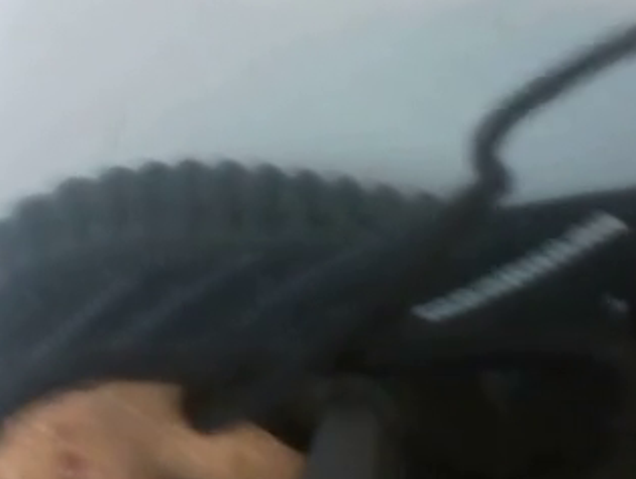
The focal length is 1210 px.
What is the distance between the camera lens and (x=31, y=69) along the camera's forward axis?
0.201m

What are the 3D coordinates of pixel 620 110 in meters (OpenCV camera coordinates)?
(0.048, -0.020, 0.193)

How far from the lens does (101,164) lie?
20.3cm

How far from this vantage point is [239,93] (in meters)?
0.198

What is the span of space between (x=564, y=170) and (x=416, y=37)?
0.032 metres

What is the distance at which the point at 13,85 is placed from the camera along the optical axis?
20.2 cm

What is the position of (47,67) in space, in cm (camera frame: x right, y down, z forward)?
(-4.5, -2.9, 20.1)

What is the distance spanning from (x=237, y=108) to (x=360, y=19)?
0.97 inches

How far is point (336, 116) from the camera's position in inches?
7.77

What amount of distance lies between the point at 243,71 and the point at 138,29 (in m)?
0.019

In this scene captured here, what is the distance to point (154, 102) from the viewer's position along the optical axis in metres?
0.200

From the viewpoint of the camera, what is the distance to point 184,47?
19.8 centimetres

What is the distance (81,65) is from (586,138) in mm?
83

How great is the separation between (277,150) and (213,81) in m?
0.015

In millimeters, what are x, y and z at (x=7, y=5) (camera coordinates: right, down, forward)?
(-51, -38, 199)

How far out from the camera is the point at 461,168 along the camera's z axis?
0.649 feet

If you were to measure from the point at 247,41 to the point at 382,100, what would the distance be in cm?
2.4

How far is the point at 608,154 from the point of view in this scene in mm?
195
